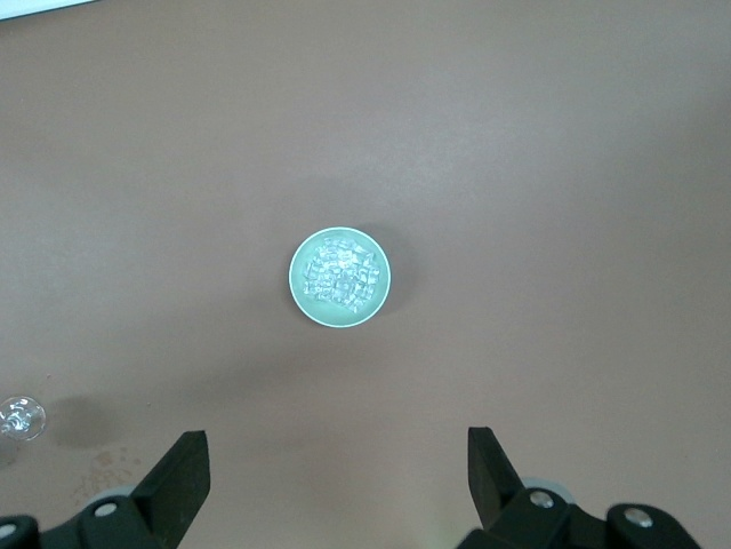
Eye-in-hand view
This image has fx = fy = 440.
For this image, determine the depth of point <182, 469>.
126 mm
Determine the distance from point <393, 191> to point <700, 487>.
669 mm
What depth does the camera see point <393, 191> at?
624 mm
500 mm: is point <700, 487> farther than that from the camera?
yes
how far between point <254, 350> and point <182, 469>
540 mm
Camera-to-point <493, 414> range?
669 mm
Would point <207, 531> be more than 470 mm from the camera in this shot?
yes
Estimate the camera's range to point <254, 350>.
651 mm
